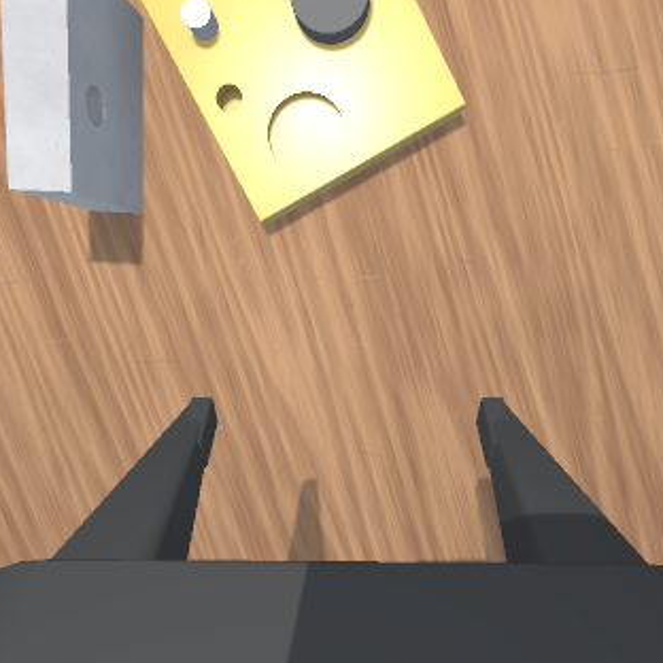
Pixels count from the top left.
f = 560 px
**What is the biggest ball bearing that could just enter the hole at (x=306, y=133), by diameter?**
About 0.036 metres.

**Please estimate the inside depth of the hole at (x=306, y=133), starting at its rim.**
About 0.006 metres.

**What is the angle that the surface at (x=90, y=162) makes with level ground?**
About 90 deg.

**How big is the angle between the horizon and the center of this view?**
About 83 deg.

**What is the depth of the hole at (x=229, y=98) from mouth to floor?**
About 0.012 metres.

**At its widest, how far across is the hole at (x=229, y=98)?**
About 0.012 metres.

